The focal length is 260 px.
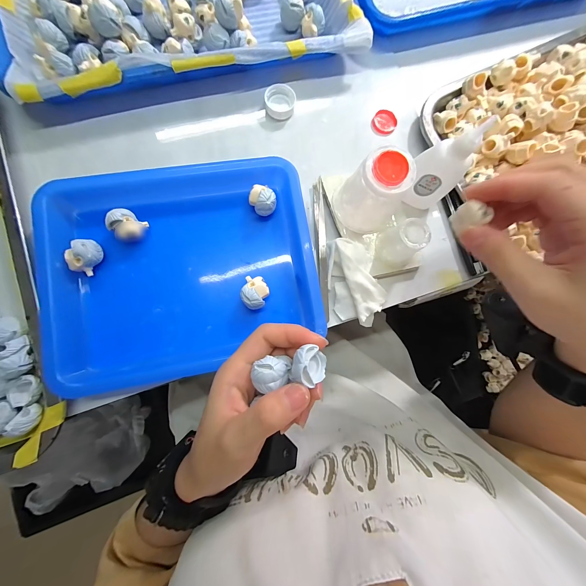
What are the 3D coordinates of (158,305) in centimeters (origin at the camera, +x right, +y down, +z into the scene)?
(-12.1, 1.2, 23.2)

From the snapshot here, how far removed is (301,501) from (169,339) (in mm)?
161

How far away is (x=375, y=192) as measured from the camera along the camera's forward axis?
19.8 centimetres

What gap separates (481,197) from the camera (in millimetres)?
164

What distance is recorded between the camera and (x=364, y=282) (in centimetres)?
23.1

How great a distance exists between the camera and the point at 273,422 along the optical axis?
0.453 ft

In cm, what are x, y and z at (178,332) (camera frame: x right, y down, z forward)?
(-10.2, 3.5, 23.1)

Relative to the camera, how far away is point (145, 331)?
0.23m

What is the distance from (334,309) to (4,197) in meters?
0.30

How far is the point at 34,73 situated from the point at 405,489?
460mm

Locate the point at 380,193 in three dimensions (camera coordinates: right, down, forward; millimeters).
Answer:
(66, -76, 197)

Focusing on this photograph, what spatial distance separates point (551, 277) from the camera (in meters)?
0.14

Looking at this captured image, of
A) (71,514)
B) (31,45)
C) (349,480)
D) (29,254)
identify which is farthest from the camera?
(71,514)

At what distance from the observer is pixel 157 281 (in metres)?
0.24

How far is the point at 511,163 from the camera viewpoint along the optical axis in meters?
0.26

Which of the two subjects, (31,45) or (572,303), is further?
(31,45)

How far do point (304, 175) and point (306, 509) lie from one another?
0.913ft

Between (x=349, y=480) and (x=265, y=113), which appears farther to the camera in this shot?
(x=265, y=113)

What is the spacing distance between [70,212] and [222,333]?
17.0 centimetres

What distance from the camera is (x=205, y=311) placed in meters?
0.23

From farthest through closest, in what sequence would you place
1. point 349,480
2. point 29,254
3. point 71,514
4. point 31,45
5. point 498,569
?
point 71,514, point 31,45, point 29,254, point 349,480, point 498,569

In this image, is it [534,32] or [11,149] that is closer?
[11,149]

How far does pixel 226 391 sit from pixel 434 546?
0.15 metres
